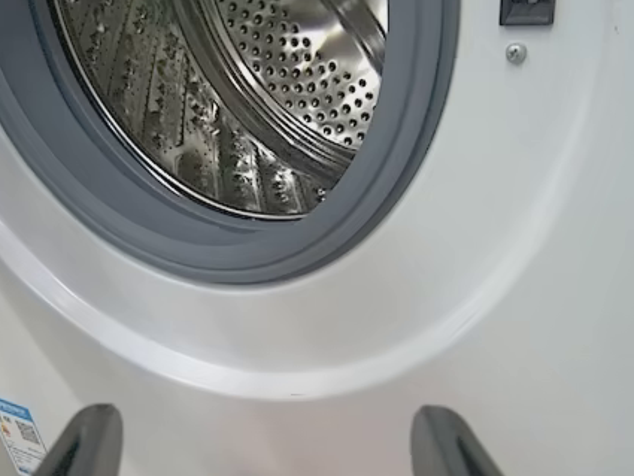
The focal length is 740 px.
The spot at (270, 293) sits 48 cm from the camera.
From where the picture was taken, the spot at (396, 197) is about 42 cm away.
From the lens, the spot at (243, 358) is about 51 cm away.
The nearer to the camera, of the spot at (433, 439) and the spot at (296, 421), is the spot at (433, 439).
distance from the spot at (270, 293) to the spot at (73, 85) is roughly 24 cm
The camera's distance to the spot at (73, 85) comes out to 57 cm.
